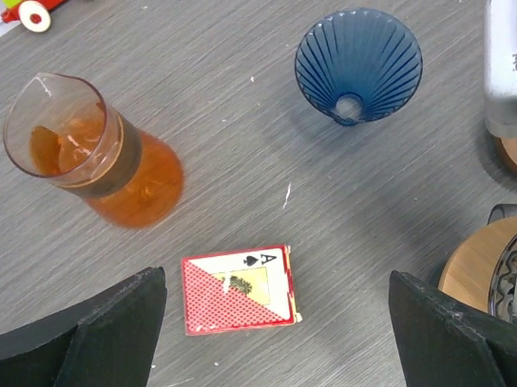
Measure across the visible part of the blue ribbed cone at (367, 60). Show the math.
True size: about 9.3 cm
Edges: (303, 93), (414, 37)
Size in the image = sqrt((414 - 303)^2 + (93 - 37)^2) = 124 px
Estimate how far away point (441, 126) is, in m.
0.37
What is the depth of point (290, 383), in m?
0.34
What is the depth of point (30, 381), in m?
0.07
